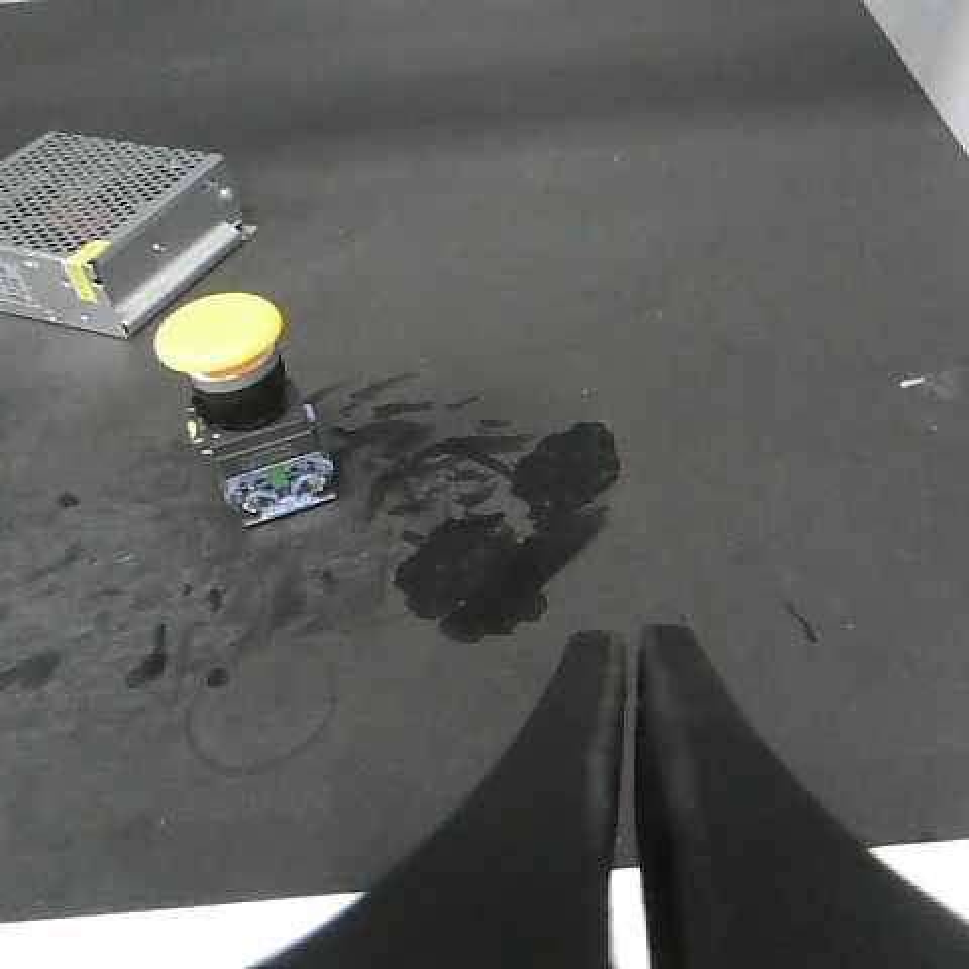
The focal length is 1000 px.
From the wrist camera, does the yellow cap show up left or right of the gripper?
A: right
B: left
B
